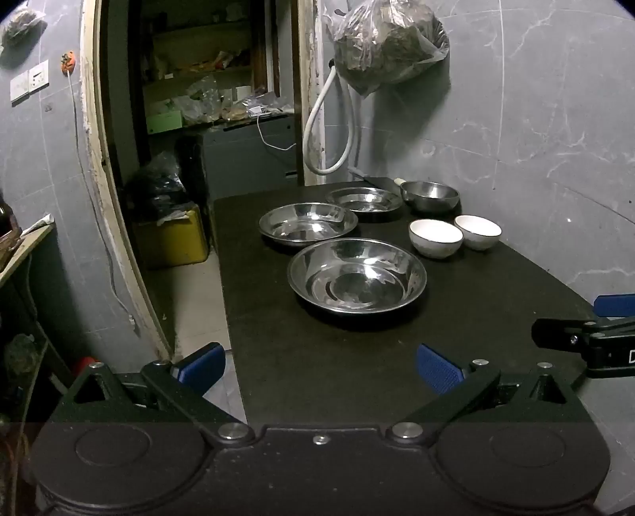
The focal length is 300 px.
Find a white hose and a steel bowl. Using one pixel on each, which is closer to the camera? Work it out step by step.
White hose: at (349, 142), depth ≈ 85.7 cm
Steel bowl: at (358, 276), depth ≈ 37.1 cm
Compare the depths: 37.1 < 85.7
Answer: steel bowl
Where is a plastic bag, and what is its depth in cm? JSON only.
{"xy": [384, 42], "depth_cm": 44.1}
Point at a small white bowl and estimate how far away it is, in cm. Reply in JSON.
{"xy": [472, 224], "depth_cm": 46.7}
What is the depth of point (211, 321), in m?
1.376
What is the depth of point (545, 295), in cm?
33.2
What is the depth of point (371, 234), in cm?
48.9
